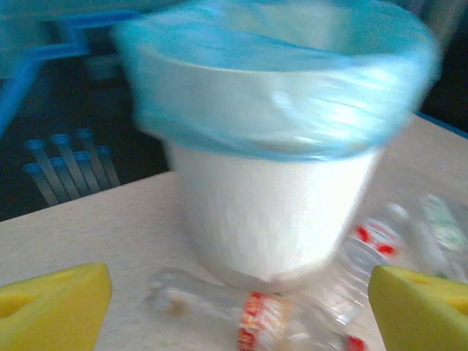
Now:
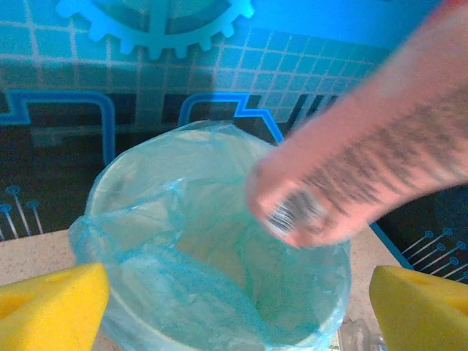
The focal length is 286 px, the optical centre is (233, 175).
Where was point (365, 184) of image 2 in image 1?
out of view
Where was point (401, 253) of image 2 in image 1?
out of view
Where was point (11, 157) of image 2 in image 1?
[79, 94]
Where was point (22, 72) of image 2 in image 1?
out of view
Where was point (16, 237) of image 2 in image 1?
[98, 191]
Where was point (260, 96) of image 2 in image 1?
out of view
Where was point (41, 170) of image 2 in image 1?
[106, 108]
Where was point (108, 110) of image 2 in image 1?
hidden
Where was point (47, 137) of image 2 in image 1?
[104, 67]
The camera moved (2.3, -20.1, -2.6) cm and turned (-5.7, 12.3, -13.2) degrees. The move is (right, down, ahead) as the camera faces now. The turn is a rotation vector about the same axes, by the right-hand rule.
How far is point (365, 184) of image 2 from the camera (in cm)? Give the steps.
Match in image 1: out of view, so can't triangulate
Depth: about 11.6 cm
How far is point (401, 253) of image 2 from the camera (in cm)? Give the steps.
Match in image 1: out of view, so can't triangulate
Depth: about 75.6 cm
